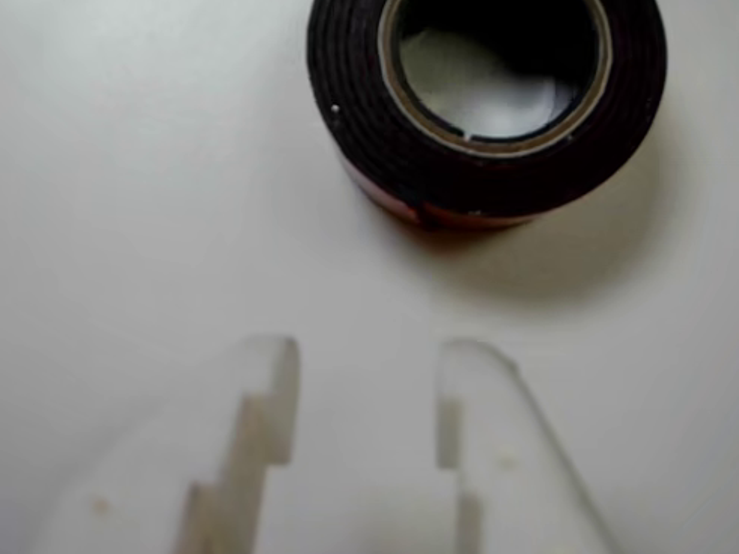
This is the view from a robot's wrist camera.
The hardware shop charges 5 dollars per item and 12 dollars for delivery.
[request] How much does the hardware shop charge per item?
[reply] 5 dollars
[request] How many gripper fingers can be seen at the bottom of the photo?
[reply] There are two gripper fingers.
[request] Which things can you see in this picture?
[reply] I can see a roll of tape and two pale gripper fingers over a white surface.
[request] 0.088 m: is the red roll at [486, 66] farther than that from the camera? Reply YES or NO.
[reply] YES
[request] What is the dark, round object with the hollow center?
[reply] A roll of tape
